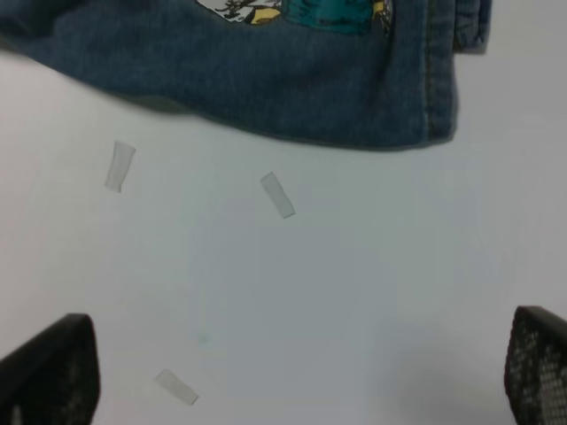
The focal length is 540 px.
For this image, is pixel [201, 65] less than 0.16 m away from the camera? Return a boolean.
False

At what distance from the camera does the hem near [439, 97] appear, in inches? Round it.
About 13 in.

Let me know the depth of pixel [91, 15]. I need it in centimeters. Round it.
Maybe 30 cm.

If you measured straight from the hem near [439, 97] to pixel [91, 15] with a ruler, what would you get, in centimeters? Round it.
It comes to 21 cm.

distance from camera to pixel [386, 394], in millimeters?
Roughly 369 mm.

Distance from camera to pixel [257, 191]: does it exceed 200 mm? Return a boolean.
True

